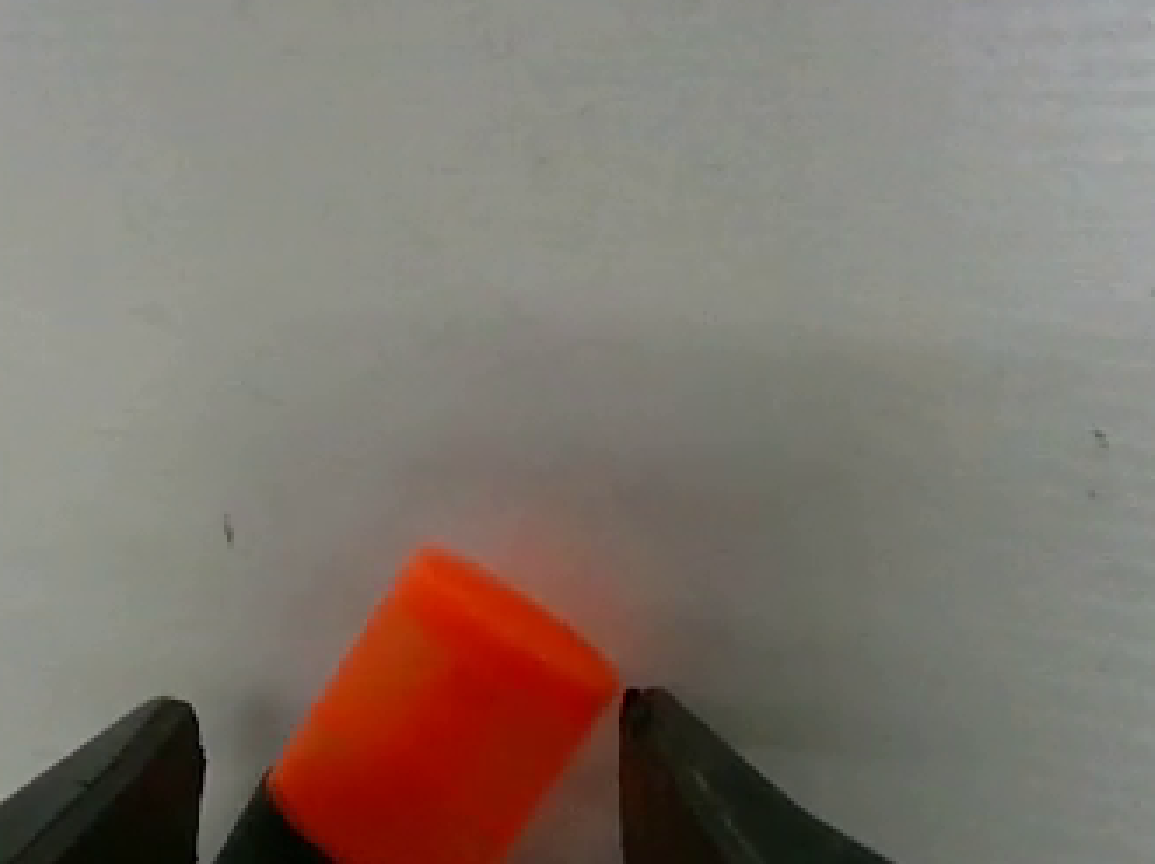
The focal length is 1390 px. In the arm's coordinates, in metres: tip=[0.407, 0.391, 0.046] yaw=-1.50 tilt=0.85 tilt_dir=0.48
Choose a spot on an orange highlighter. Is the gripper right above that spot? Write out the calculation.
Orange highlighter: pixel (463, 701)
Going straight down, the gripper lands at: (410, 723)
Error right in the image ≈ 0.007 m
Error up in the image ≈ 0.003 m
Image right, in the arm's axes = (cos(yaw), sin(yaw)) = (cos(-1.50), sin(-1.50)) = (0.071, -0.997)
Image up, in the arm's axes = (-sin(yaw), cos(yaw)) = (0.997, 0.071)
Move = error right * image right + error up * image up = 0.007 * (0.071, -0.997) + 0.003 * (0.997, 0.071) = (0.003, -0.007) m
Goal = tip + move = (0.407, 0.391) + (0.003, -0.007) = (0.410, 0.384) m
Distance to move = sqrt(0.003^2 + (-0.007)^2) = 0.008 m
Lined up (within 0.02 m)? 0.008 < 0.02, so yes
